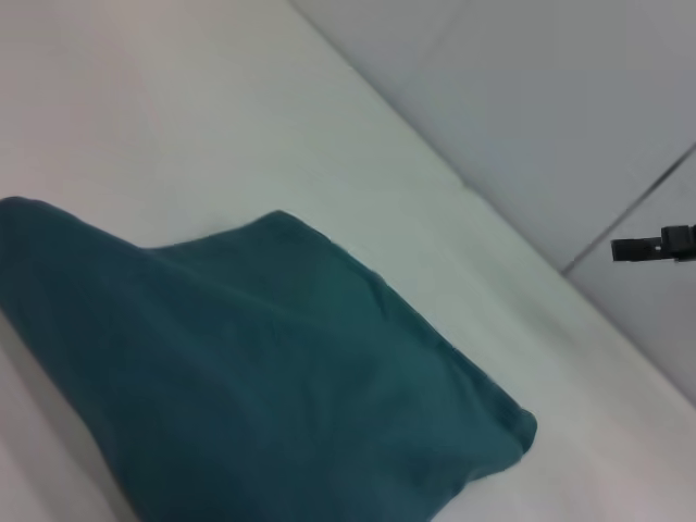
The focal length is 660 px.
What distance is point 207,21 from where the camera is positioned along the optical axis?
792mm

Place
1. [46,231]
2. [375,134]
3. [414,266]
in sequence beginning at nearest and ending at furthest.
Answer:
[46,231] → [414,266] → [375,134]

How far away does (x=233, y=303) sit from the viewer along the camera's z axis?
15.75 inches

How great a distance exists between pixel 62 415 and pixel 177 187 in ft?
0.74

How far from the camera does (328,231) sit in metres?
0.57

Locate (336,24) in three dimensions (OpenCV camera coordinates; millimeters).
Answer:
(-6, -401, 1104)

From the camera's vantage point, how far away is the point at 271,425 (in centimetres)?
34.5

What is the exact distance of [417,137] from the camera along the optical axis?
3.283ft

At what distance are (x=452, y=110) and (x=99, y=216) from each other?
71.2 cm

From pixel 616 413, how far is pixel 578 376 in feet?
0.16

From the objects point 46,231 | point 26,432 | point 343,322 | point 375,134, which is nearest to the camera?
point 26,432

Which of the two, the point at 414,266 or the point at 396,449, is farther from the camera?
the point at 414,266

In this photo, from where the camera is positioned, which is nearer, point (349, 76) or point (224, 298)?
point (224, 298)

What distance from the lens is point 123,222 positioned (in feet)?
1.32

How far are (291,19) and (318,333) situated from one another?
2.534ft

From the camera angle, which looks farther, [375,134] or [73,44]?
[375,134]

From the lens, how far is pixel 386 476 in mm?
372

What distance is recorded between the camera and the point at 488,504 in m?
0.41

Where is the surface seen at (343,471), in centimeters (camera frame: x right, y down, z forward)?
(0.1, 10.9, 35.4)

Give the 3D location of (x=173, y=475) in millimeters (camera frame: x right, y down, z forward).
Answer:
(-72, 91, 290)

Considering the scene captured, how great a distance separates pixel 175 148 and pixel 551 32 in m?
0.62

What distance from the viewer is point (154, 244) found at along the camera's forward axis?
16.02 inches

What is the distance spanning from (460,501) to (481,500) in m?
0.02
